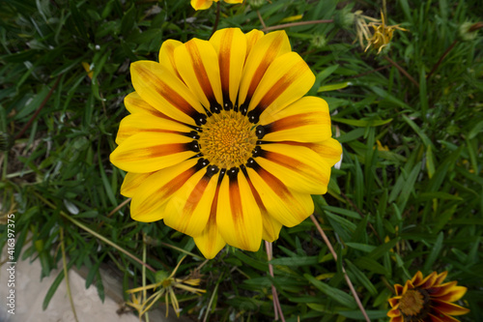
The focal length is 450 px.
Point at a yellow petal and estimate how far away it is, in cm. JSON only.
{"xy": [152, 152], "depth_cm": 14.3}
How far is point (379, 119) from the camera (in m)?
0.209
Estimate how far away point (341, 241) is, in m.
0.198
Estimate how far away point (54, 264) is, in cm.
21.2
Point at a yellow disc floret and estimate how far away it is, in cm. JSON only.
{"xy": [227, 139], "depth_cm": 16.5}
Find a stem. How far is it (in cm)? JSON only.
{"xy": [96, 234], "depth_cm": 20.5}
